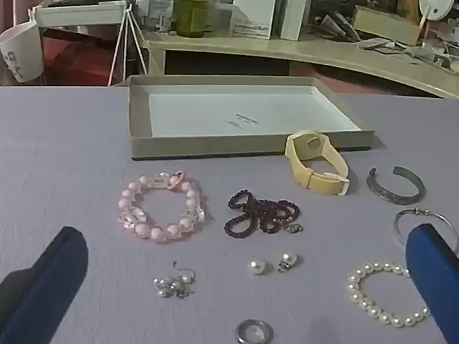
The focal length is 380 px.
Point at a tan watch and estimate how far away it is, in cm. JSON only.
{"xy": [304, 146], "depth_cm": 42.4}
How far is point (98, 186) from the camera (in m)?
0.346
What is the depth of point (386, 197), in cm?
38.3
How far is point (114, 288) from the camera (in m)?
0.244
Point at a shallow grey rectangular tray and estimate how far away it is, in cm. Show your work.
Location: (179, 115)
Endpoints: (129, 118), (349, 109)
Size in pixels = sqrt((349 - 129)^2 + (118 - 109)^2) = 220 px
Actual size: about 30.9 cm
Depth = focal length * actual size / size in pixels = 380 * 30.9 / 220 = 53.4 cm
